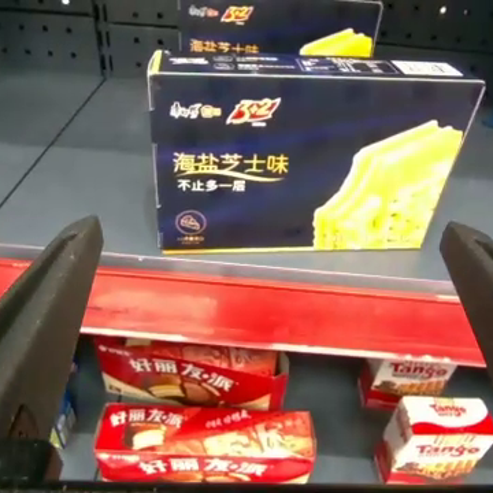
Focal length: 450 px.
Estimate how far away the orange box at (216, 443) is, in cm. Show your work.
Physical size ≈ 21.4 cm
Edges: (96, 442), (315, 444)
Size in the image = √((315 − 96)² + (444 − 442)²) = 219 px
Distance = focal length × physical size / size in the image = 450 × 21.4 / 219 = 44.0 cm
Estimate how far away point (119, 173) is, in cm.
31.3
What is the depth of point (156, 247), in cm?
25.0
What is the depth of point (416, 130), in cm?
21.1
